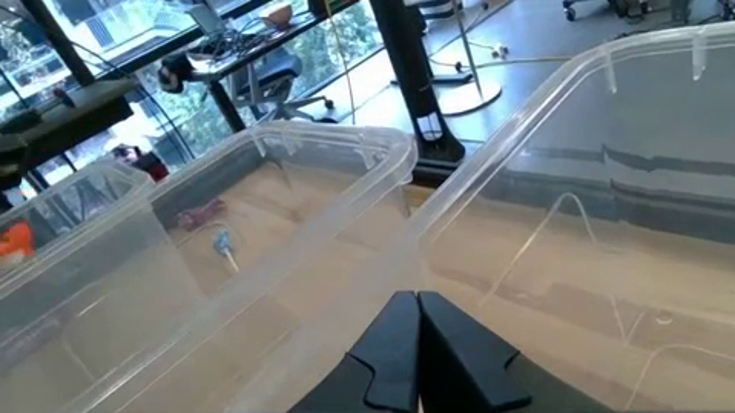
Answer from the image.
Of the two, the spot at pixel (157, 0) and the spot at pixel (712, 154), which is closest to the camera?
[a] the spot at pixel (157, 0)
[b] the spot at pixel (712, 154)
[b] the spot at pixel (712, 154)
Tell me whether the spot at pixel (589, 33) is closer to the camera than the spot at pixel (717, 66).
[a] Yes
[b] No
[b] No
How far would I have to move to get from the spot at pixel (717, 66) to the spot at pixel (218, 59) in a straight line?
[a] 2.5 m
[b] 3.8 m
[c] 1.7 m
[a] 2.5 m
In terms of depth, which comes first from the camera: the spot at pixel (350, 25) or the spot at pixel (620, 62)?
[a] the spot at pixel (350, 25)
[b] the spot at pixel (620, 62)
[b] the spot at pixel (620, 62)
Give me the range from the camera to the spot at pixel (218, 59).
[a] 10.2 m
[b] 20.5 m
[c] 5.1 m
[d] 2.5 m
[d] 2.5 m
